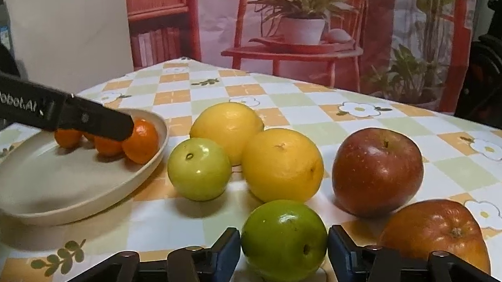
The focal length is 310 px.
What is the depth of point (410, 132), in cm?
34.7
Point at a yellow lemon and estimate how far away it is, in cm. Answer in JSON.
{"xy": [281, 162], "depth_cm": 19.6}
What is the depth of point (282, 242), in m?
0.131
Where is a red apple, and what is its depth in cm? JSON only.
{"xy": [377, 167], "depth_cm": 19.0}
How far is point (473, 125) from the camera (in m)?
0.377
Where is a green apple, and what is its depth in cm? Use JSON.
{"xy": [198, 165], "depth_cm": 20.8}
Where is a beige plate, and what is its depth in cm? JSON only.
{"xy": [43, 184], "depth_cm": 22.7}
